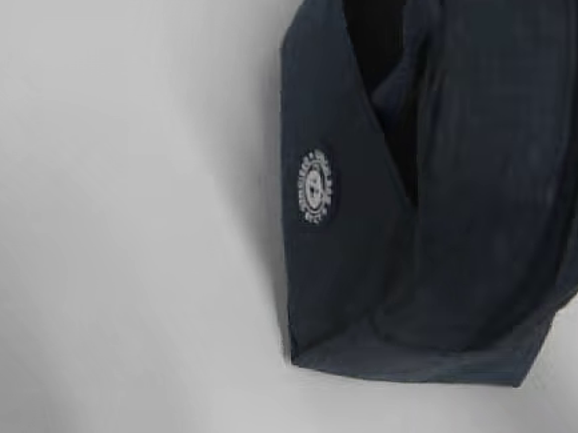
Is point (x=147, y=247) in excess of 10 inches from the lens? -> Yes
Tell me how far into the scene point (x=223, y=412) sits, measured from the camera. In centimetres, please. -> 32.1 centimetres
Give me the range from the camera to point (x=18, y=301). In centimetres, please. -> 32.6 centimetres
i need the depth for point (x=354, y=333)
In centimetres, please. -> 27.1 centimetres
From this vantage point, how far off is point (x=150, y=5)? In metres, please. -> 0.402 metres
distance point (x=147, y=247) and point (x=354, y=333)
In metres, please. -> 0.128 metres
